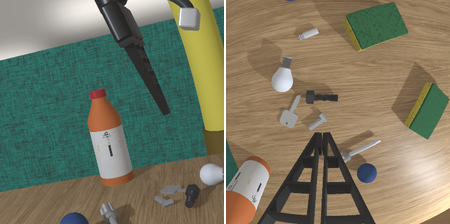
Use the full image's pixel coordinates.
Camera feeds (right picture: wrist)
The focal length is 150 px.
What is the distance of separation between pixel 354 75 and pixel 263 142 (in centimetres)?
20.4

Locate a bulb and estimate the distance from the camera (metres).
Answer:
(283,76), 0.191 metres

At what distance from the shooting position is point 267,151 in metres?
0.252

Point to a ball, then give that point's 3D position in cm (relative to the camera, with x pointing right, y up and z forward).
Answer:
[366,173], at (5.4, -11.2, 25.0)

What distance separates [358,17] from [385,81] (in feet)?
0.381

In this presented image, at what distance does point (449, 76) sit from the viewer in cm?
25.5

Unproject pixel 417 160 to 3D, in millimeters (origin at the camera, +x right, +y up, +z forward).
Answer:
(192, -115, 304)

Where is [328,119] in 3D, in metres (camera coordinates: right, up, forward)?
(-0.015, -0.013, 0.249)

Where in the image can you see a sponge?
(374, 26)

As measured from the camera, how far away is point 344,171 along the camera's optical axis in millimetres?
82

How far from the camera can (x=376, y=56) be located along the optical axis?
0.750ft

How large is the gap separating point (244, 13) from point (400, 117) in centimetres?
34.5

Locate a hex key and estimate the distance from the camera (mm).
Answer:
[318, 121], 239 mm

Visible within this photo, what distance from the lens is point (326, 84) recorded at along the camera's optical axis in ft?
0.762

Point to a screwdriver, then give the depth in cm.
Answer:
[348, 155], 25.3 cm

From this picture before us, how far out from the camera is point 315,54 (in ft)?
0.711

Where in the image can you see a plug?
(309, 33)

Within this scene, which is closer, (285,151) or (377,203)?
(285,151)

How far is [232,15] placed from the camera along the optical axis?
0.174 m

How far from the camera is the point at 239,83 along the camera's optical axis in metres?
0.212

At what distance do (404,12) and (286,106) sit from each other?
0.275m

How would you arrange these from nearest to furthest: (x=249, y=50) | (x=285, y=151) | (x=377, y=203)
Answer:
(x=249, y=50), (x=285, y=151), (x=377, y=203)
